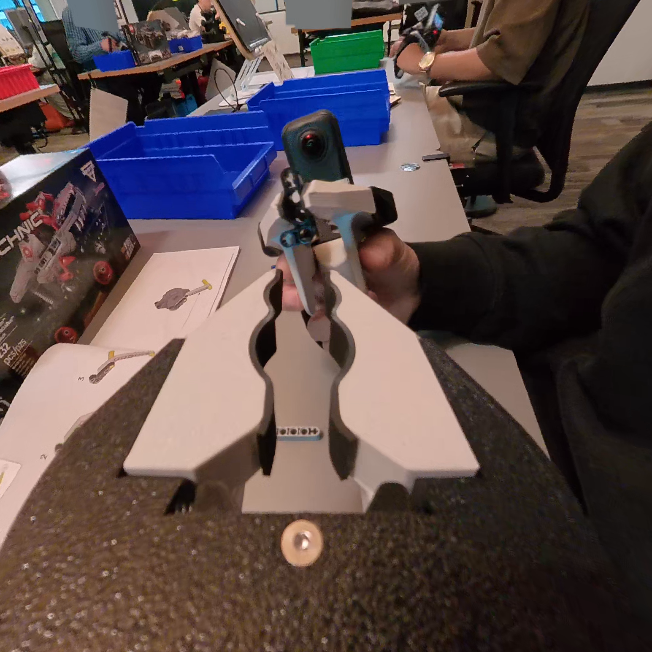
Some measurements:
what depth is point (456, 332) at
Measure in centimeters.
31.5 cm or so.

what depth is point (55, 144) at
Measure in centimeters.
357.8 cm or so.

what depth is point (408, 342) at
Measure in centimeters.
9.7 cm or so.

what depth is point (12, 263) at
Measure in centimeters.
27.9 cm or so.

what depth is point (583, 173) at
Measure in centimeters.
209.6 cm or so.

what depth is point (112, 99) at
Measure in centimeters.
266.2 cm or so.

